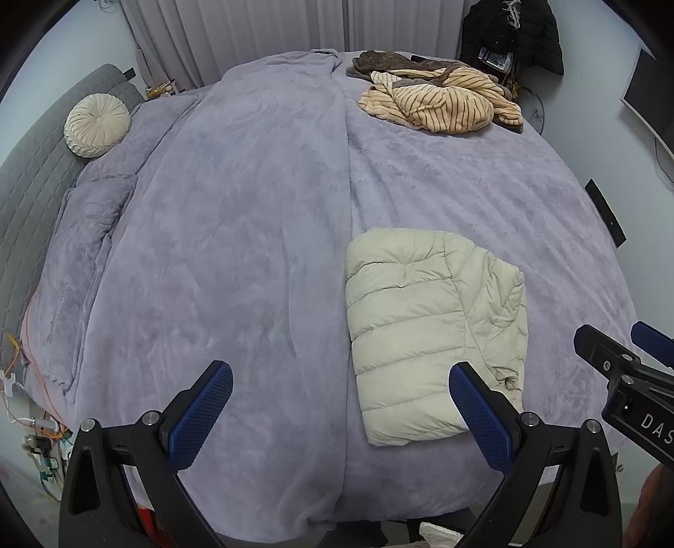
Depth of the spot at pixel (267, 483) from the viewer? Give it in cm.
28.0
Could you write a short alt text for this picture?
A wide-angle view over a bed with a soft lavender cover, a folded cream quilted item and a crumpled striped cloth on top.
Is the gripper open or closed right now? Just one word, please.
Open
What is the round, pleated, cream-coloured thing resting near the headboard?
A round cushion
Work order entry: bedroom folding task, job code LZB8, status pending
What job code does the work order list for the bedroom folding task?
The job code listed for the bedroom folding task is LZB8.
